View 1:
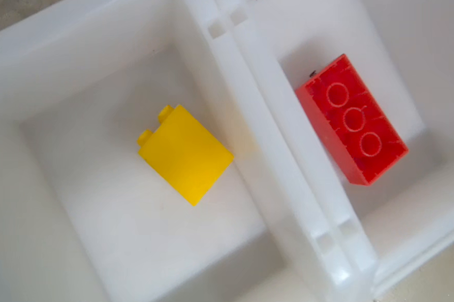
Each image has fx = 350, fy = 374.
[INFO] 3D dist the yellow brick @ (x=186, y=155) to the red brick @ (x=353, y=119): 98 mm
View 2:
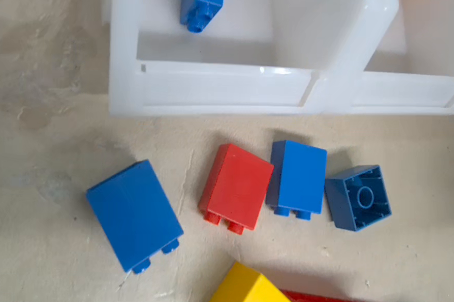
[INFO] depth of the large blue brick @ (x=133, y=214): 161 mm
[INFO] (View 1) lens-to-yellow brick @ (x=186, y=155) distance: 176 mm
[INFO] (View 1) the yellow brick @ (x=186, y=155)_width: 38 mm
